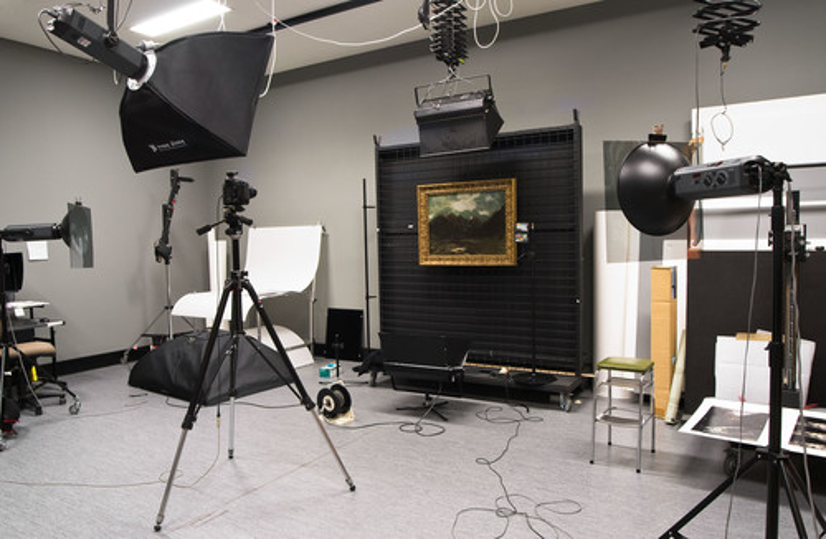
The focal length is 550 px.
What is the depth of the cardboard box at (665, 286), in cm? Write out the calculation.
Endpoints: (663, 266), (663, 301)
True span ≈ 25.4 cm
Span in pixels = 301 − 266 = 35 px
Depth = focal length × true span / span in pixels = 550 × 25.4 / 35 = 399.1 cm
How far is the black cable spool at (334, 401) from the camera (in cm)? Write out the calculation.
Endpoints: (335, 383), (335, 419)
True span ≈ 25.1 cm
Span in pixels = 419 − 383 = 36 px
Depth = focal length × true span / span in pixels = 550 × 25.1 / 36 = 383.5 cm
